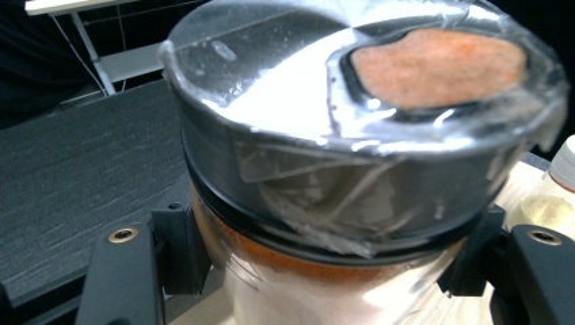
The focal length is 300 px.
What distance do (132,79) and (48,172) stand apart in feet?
7.621

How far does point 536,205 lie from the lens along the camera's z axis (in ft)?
1.286

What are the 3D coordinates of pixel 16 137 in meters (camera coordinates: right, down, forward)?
(-0.193, -0.018, 0.209)

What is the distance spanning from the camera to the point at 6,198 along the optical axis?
167 millimetres

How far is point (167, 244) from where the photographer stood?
0.076 m

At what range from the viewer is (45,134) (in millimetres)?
211

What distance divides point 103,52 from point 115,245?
7.660 feet

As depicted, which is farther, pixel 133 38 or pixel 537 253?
pixel 133 38

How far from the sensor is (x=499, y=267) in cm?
7.0

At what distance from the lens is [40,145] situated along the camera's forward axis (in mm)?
201

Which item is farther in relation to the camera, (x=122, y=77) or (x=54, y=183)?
(x=122, y=77)

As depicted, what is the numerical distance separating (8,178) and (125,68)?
213.4 cm

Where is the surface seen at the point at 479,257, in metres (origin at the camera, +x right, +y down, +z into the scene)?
(0.049, 0.025, 0.075)

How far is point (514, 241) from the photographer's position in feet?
0.213

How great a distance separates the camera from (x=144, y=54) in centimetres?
196.1

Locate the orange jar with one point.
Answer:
(353, 168)

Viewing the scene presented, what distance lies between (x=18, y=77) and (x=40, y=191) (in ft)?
6.488

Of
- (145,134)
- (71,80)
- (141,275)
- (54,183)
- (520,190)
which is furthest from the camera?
(71,80)
